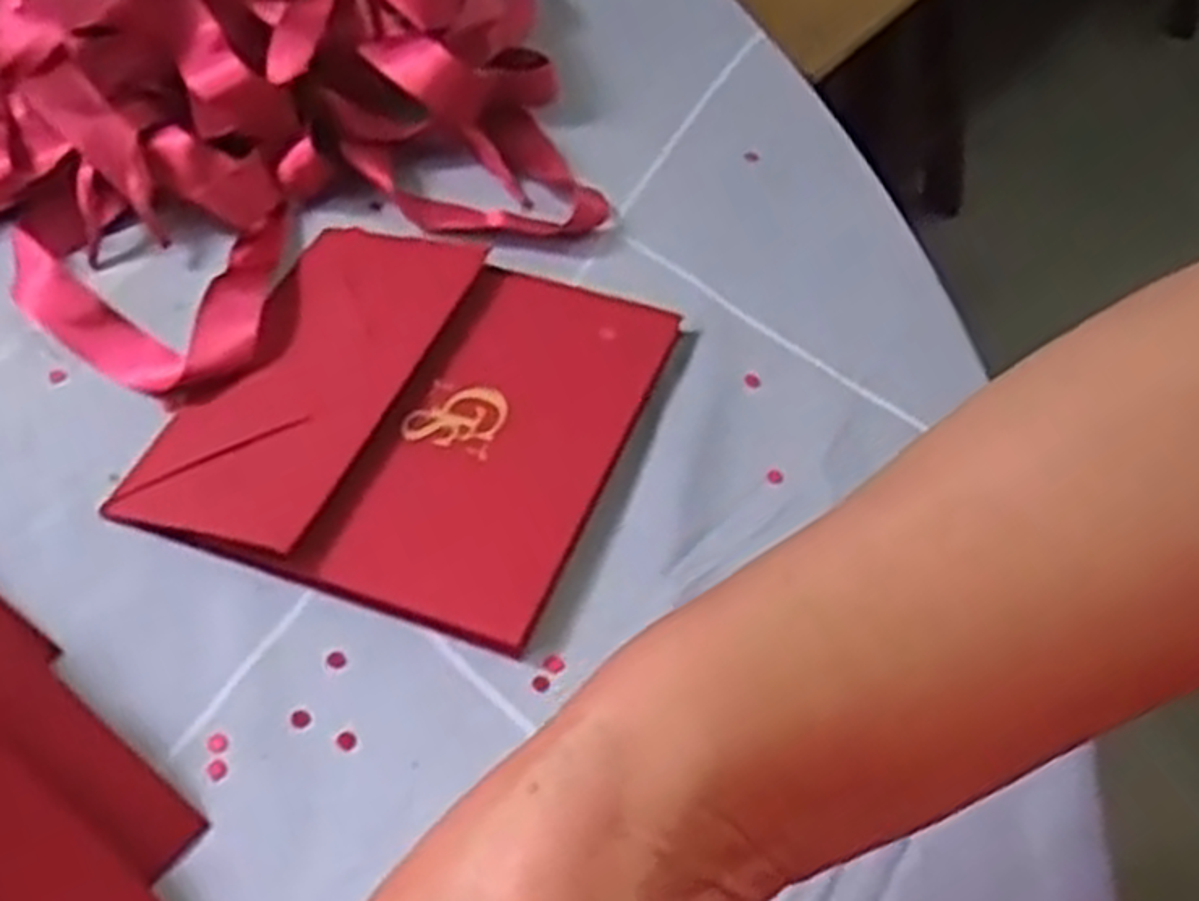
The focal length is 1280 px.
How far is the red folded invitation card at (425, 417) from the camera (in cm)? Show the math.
Edge pixels: (179, 405), (576, 541)
True span: about 13.2 cm
Apparent span = sqrt((576 - 179)^2 + (541 - 405)^2) = 420 px
Distance from the camera = focal length * true span / apparent span = 1280 * 13.2 / 420 = 40.2 cm
